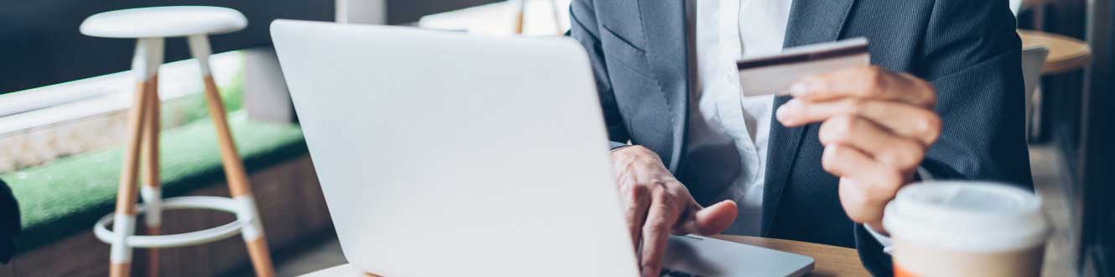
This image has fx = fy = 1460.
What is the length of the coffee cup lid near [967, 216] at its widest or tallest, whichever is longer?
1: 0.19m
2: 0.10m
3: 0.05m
2
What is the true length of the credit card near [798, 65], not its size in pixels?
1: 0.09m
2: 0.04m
1
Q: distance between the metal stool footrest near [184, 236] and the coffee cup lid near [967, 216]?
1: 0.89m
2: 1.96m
2
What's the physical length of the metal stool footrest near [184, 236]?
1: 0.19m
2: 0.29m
2
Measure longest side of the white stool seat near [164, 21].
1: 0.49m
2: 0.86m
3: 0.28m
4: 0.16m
3
